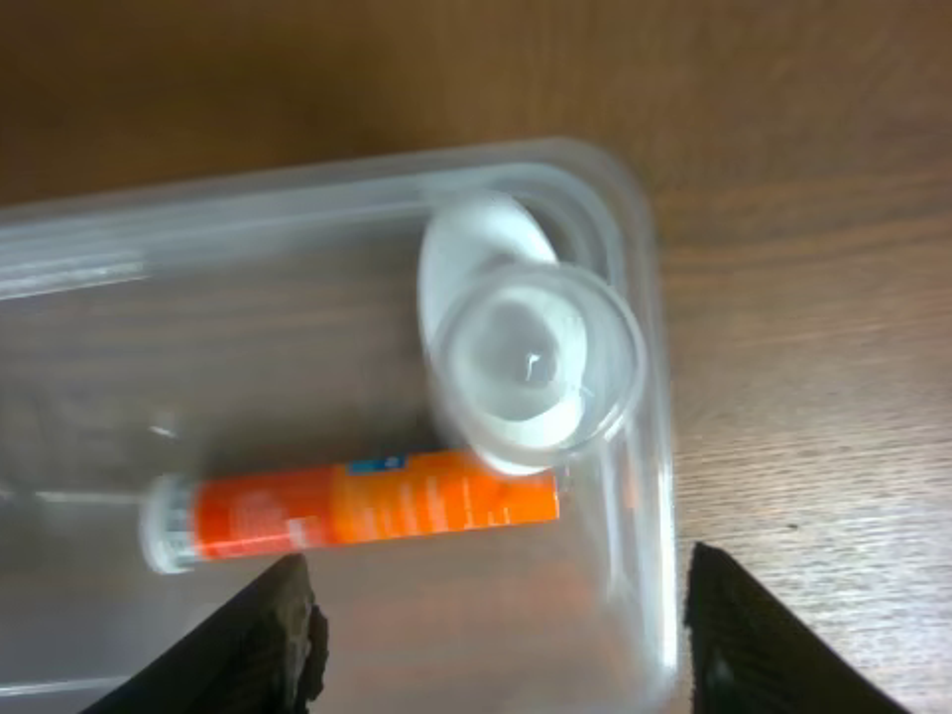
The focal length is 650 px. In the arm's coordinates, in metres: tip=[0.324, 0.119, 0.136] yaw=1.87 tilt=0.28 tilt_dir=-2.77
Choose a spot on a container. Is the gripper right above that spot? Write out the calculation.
Container: at (108, 340)
Going straight down, the gripper lands at: (485, 392)
Offset right in the picture ≈ -0.141 m
Offset up in the picture ≈ 0.018 m
Picture right, in the arm's axes = (cos(yaw), sin(yaw)) = (cos(1.87), sin(1.87)) = (-0.295, 0.956)
Picture up, in the arm's axes = (-sin(yaw), cos(yaw)) = (-0.956, -0.295)
Move = offset right × picture right + offset up × picture up = -0.141 × (-0.295, 0.956) + 0.018 × (-0.956, -0.295) = (0.024, -0.140) m
Target = tip + move = (0.324, 0.119) + (0.024, -0.140) = (0.348, -0.021) m
Distance to move = √(0.024² + (-0.140)²) = 0.142 m
Lined up (within 0.02 m)? 0.142 ≥ 0.02, so no
